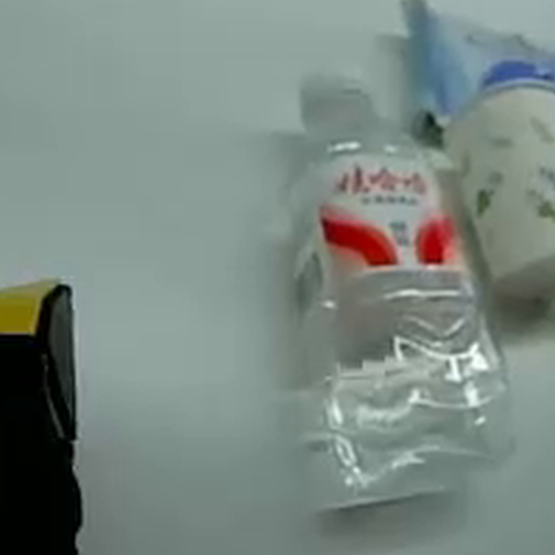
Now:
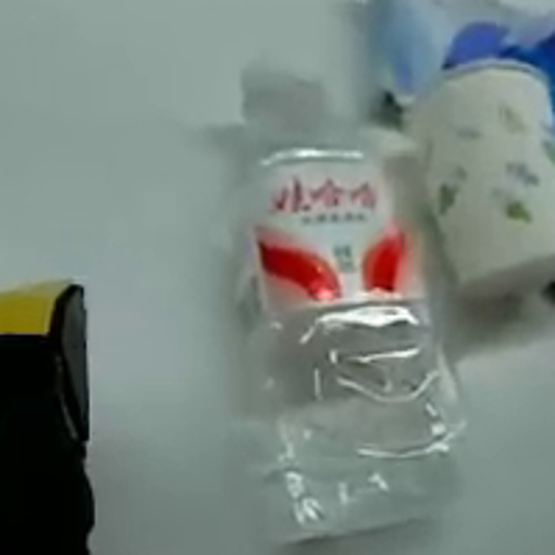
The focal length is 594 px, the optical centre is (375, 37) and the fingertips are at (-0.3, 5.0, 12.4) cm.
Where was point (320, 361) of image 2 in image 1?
[377, 322]
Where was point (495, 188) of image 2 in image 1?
[528, 188]
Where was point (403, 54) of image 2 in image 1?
[440, 82]
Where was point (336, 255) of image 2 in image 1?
[392, 230]
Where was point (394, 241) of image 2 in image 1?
[441, 224]
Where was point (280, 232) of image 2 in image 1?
[342, 210]
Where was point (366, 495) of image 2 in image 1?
[411, 464]
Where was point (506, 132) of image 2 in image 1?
[538, 141]
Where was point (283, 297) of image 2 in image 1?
[344, 265]
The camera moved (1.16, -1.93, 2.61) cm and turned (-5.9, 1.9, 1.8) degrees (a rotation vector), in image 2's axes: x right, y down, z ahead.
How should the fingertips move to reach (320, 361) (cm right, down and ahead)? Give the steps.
Same point in image 1: (377, 322)
Lens distortion: too large to triangulate
Estimated depth ≈ 13.8 cm
Right of the camera ≈ -1.4 cm
Down from the camera ≈ 8.5 cm
Offset = (right, down, depth) - fingertips = (-1.4, 8.5, 13.8) - (-0.3, 5.0, 12.4) = (-1.1, 3.5, 1.4) cm
Between the fingers? no
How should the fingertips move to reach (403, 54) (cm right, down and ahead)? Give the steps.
Same point in image 1: (440, 82)
Lens distortion: small
Without the rotation = (440, 82) rotated by (5.9, -1.9, -1.8) degrees = (420, 19)
Shift in y = 19 - 54 = -35 px
Pixels from centre = 19 - 37 = -18 px
Depth = (focal length × move down - pixels from centre × move ahead) / shift = (594 × (-1.93) - (-18) × 2.61) / (-35) = (-1146.42 - (-46.98)) / (-35) = -1099.44 / (-35) = 31.4 cm
Right of the camera = (x - centre x) × depth / focal length = (403 - 375) × 31.4 / 594 = 1.5 cm
Down from the camera = (y - centre y) × depth / focal length = (54 - 37) × 31.4 / 594 = 0.9 cm
Offset = (right, down, depth) - fingertips = (1.5, 0.9, 31.4) - (-0.3, 5.0, 12.4) = (1.8, -4.1, 19.0) cm
Between the fingers? no
